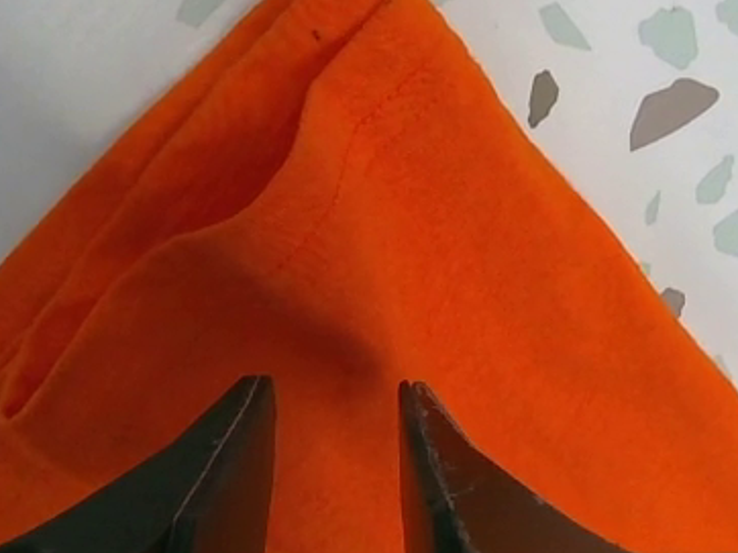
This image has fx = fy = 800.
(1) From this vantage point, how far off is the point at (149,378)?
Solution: Roughly 155 mm.
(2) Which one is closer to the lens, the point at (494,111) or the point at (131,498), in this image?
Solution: The point at (131,498).
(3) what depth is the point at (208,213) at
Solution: Roughly 154 mm.
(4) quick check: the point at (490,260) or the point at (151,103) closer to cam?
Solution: The point at (151,103).
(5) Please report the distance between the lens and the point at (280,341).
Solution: Roughly 162 mm.
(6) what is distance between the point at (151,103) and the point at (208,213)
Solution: Roughly 23 mm.
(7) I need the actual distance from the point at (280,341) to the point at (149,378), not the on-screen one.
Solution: Roughly 26 mm.
